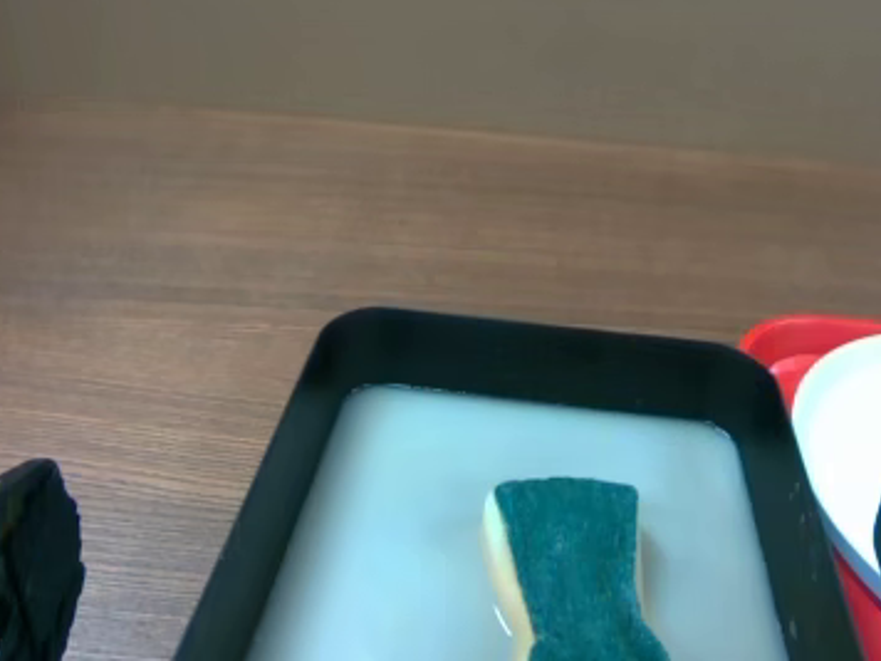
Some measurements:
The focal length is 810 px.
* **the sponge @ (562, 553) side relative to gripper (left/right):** right
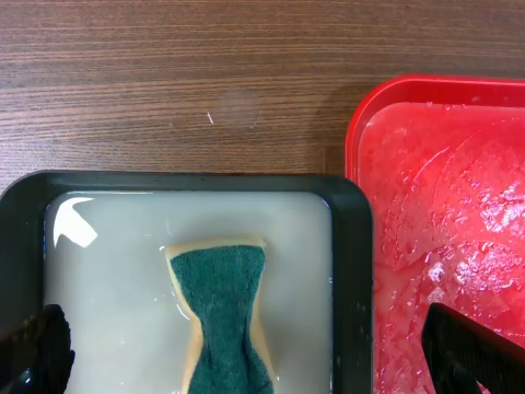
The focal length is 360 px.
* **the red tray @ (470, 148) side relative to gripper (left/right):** right
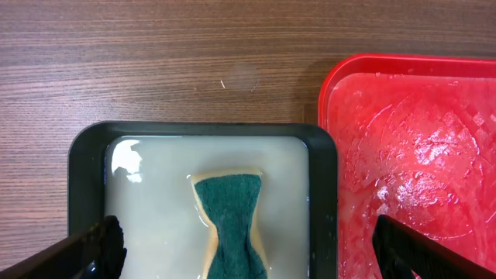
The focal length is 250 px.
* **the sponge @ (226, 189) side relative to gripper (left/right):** left
